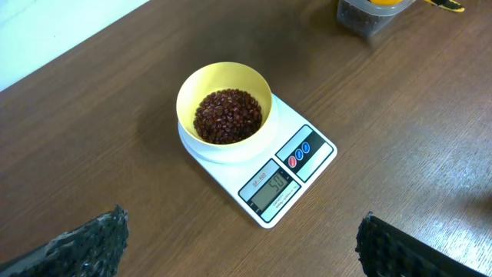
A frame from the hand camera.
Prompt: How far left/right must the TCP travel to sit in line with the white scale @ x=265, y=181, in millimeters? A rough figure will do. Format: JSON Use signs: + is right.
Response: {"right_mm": 26}

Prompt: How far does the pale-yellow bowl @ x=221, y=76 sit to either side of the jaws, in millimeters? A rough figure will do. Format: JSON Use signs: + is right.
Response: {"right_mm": -35}

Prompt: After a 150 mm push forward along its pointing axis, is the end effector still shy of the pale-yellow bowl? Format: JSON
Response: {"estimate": true}

